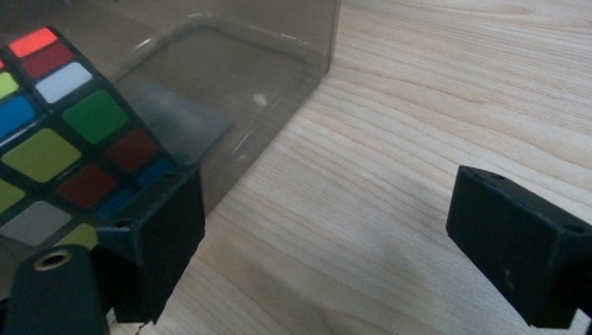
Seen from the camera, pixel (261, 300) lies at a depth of 4.4 in.
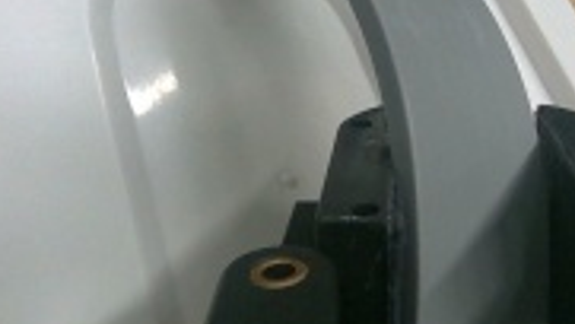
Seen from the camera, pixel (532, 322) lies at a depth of 3.3 in.
